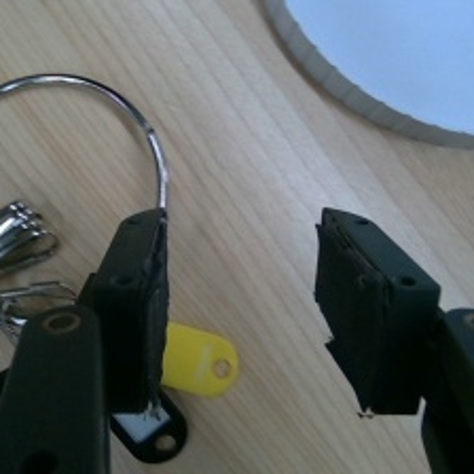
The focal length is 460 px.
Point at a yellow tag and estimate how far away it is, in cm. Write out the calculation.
Position in the image: (199, 362)
Opposite edges: (190, 392), (207, 333)
Size in pixels = sqrt((207 - 190)^2 + (392 - 333)^2) = 61 px
True size ≈ 2.2 cm
Distance from the camera = focal length * true size / size in pixels = 460 * 2.2 / 61 = 16.6 cm
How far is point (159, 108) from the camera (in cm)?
17.0
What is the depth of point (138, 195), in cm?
16.7
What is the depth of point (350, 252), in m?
0.09
